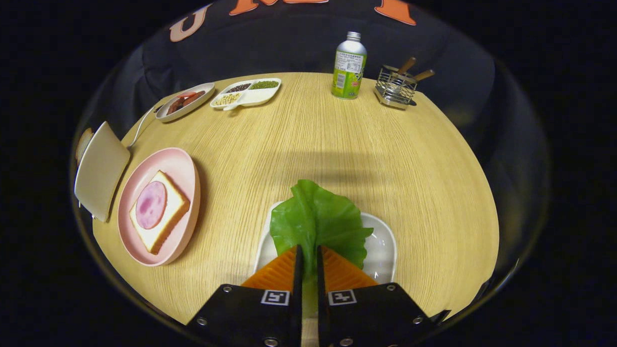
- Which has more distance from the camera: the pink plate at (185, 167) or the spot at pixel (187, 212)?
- The pink plate at (185, 167).
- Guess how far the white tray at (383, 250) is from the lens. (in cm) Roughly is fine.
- Approximately 15 centimetres.
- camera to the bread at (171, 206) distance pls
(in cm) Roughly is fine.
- Approximately 16 centimetres.
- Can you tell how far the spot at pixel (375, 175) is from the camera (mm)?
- Approximately 218 millimetres.
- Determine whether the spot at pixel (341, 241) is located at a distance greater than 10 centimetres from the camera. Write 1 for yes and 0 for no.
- 1
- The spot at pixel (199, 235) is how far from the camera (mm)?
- Approximately 162 millimetres.
